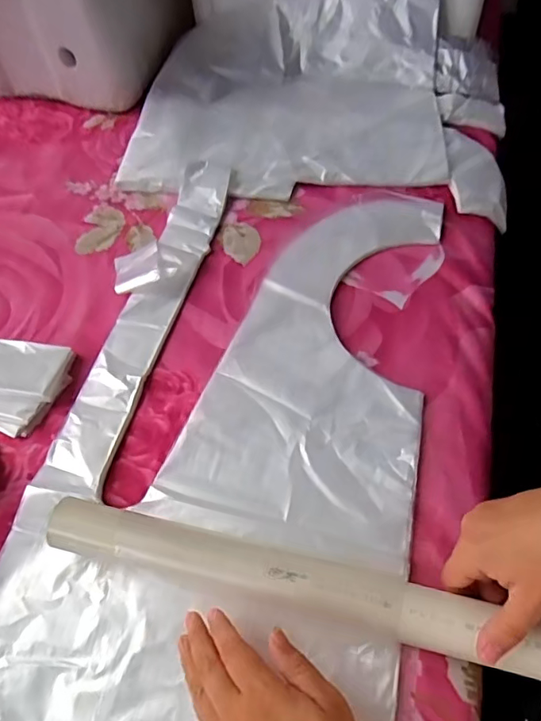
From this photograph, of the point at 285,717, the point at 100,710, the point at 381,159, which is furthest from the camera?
the point at 381,159

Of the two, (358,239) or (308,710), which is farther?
(358,239)

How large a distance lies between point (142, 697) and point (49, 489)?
17.3cm

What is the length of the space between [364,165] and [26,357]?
43.3 centimetres

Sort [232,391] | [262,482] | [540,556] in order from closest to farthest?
[540,556] < [262,482] < [232,391]

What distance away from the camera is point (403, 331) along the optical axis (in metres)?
0.50

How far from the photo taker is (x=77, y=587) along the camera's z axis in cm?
37.4

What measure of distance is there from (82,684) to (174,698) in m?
0.06

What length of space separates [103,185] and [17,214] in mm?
105

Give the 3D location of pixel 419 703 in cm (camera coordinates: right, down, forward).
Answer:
(10.0, 23.2, 32.1)

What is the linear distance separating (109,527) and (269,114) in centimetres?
53.3

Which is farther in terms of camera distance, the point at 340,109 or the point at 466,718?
the point at 340,109

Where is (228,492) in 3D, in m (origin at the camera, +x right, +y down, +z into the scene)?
(-0.033, 0.110, 0.409)

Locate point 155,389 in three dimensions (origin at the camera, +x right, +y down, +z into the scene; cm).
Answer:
(-10.6, 3.0, 47.7)

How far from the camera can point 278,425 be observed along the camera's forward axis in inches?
17.41

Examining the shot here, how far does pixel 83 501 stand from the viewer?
0.38 meters

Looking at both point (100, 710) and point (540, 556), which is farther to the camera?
point (100, 710)

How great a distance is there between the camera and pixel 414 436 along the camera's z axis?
1.395ft

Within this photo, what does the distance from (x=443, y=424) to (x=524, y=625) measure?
0.593ft

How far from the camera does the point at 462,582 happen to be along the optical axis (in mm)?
333

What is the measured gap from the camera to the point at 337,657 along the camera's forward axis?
0.34 meters

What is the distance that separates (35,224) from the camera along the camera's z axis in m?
0.61

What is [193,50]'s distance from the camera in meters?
0.71
